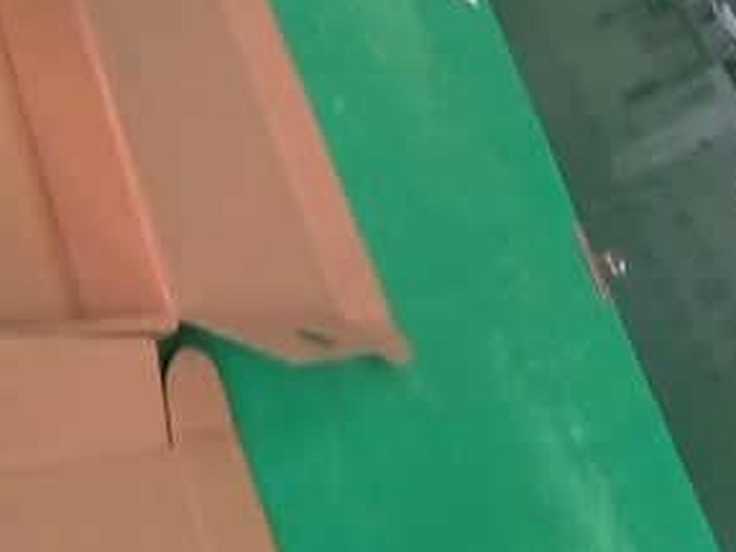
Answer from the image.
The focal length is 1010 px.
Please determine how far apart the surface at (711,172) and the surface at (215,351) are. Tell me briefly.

Looks like 154 inches.

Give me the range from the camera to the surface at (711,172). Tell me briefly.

The camera is 161 inches from the surface at (711,172).

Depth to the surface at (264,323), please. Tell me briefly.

That's 19 inches.

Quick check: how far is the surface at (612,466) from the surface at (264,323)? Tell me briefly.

15 inches

